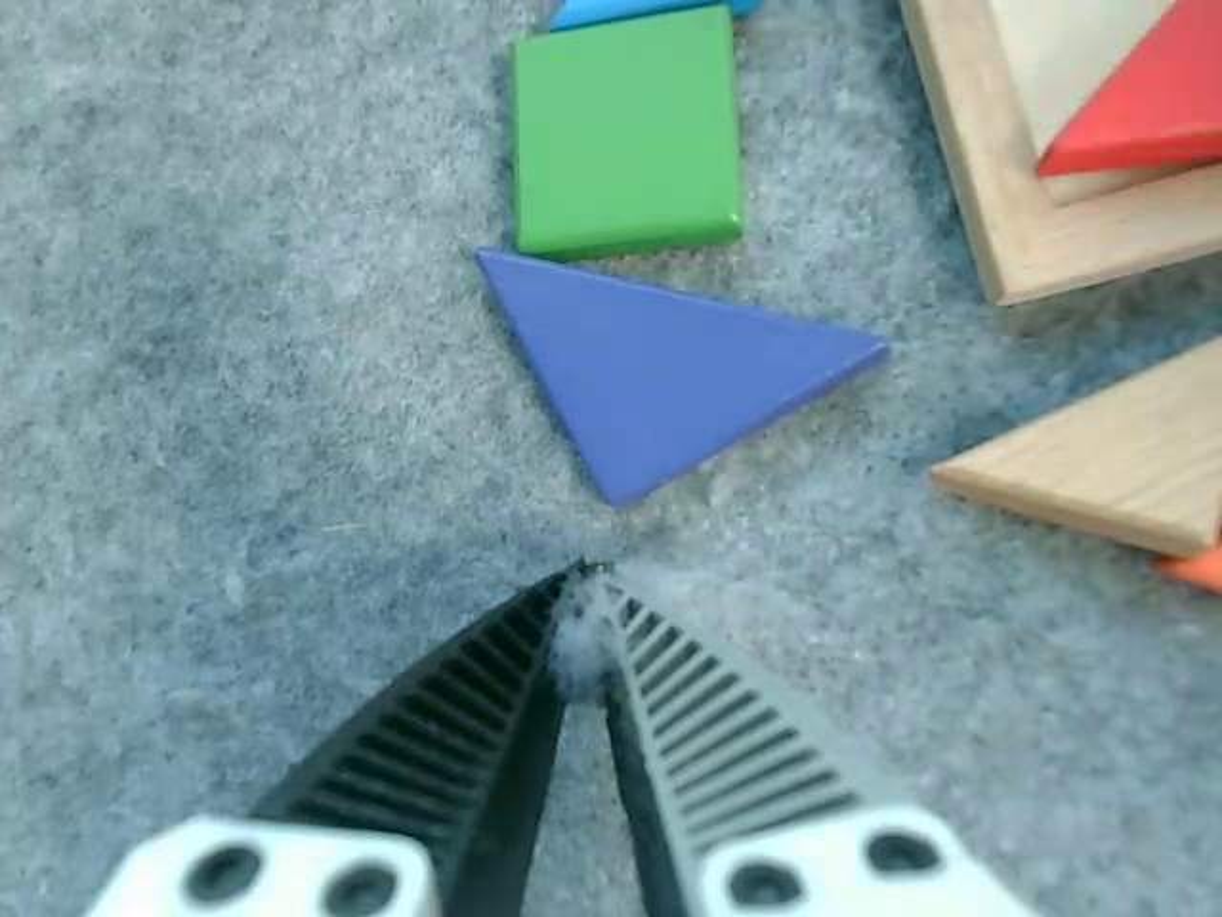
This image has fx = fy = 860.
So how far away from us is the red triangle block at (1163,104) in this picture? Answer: 11.2 centimeters
